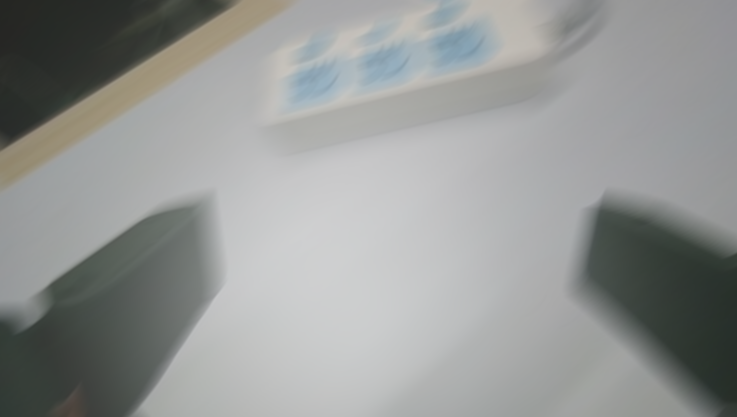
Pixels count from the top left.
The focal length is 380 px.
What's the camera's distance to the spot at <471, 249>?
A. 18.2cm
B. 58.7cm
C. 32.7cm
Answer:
A
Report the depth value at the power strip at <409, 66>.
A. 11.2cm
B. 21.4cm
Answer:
B
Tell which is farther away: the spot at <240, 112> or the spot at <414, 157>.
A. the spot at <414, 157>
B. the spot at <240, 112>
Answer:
B
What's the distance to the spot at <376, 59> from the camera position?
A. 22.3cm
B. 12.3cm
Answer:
A
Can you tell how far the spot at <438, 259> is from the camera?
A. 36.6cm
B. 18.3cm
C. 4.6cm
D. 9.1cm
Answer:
B
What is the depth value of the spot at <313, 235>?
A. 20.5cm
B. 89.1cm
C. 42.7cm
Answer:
A
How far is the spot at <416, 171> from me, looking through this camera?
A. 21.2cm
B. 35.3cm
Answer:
A
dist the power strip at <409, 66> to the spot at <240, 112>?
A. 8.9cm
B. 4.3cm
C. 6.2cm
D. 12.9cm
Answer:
D
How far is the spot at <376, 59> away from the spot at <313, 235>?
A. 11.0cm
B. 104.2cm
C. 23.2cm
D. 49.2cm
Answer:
A
